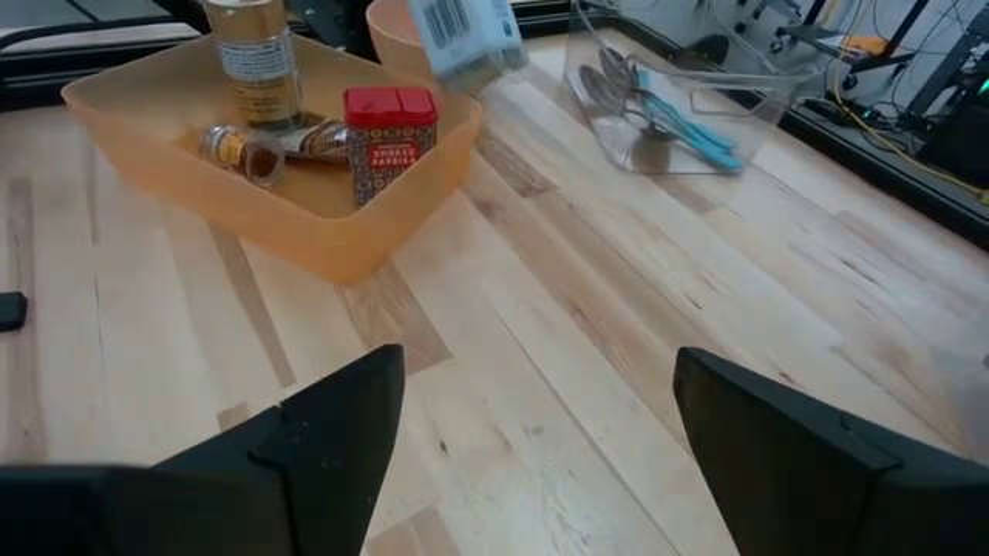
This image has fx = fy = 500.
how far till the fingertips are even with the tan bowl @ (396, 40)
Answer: about 0.407 metres
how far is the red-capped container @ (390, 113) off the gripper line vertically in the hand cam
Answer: up: 0.042 metres
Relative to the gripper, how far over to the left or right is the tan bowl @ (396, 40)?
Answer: left: 0.101 metres
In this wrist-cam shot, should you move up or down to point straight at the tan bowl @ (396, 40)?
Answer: up
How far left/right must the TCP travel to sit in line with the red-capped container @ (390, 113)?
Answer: left: 0.085 metres
